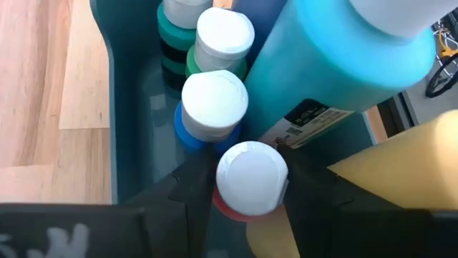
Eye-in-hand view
How far do I shift left or right to line up with the white-capped blue bottle near (213, 106) in centimetres?
Answer: 1.6 cm left
What lateral and vertical jog brings the TCP onto the line toward the large teal bottle near (336, 64)?
1. 2.1 cm left and 5.0 cm up
2. 2.1 cm right and 5.0 cm up
3. 2.1 cm right and 5.0 cm down
4. 2.1 cm left and 5.0 cm down
Answer: 2
